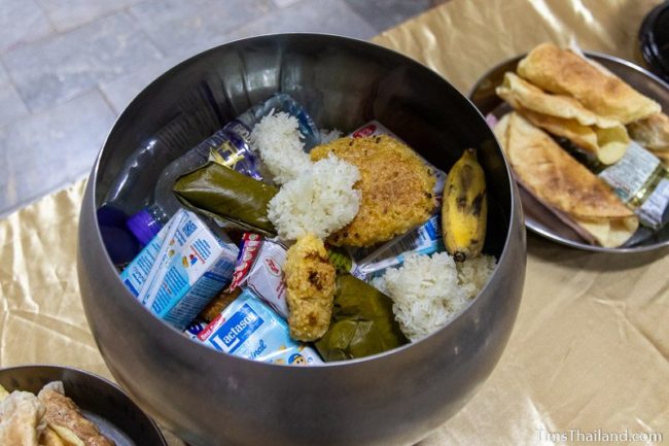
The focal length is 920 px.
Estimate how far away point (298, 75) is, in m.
0.841
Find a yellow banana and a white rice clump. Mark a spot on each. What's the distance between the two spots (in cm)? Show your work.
Yellow banana: at (464, 208), depth: about 77.4 cm
White rice clump: at (432, 289), depth: about 73.0 cm
Offset across the image: about 7.3 cm
Depth offset = 77.4 - 73.0 = 4.4 cm
Straight-line distance = sqrt(offset across the image^2 + depth offset^2) = sqrt(7.3^2 + 4.4^2) = 8.5 cm
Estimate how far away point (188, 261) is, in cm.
72.0
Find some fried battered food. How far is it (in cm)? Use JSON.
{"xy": [383, 189], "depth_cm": 77.4}
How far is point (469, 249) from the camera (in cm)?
76.7
